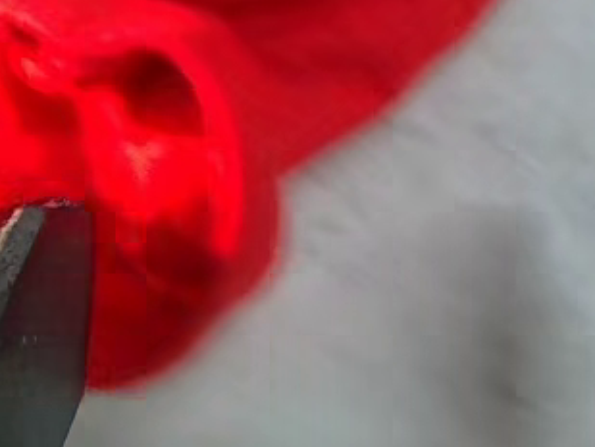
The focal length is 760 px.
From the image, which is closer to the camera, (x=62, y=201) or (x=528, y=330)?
(x=62, y=201)

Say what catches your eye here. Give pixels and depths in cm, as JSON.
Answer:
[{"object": "bunched red fabric", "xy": [137, 131], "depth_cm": 9.2}]

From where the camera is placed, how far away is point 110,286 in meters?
0.10

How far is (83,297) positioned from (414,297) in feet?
0.17

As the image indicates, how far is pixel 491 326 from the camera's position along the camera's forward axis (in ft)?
0.39

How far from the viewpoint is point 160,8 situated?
0.09m

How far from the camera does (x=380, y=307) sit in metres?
0.12

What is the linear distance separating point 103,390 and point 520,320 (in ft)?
0.21

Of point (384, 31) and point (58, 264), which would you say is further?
point (384, 31)

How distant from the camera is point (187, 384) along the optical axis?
0.11 metres

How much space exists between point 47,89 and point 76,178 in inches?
0.45

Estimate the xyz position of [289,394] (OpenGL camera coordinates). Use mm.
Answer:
(-1, -24, -111)

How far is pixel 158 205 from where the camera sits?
0.09 m

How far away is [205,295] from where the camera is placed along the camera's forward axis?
96 mm

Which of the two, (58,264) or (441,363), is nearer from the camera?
(58,264)

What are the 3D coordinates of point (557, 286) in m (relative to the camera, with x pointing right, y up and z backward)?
(0.041, -0.010, -0.120)

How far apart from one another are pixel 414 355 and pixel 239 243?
36 millimetres

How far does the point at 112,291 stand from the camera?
9.5 cm
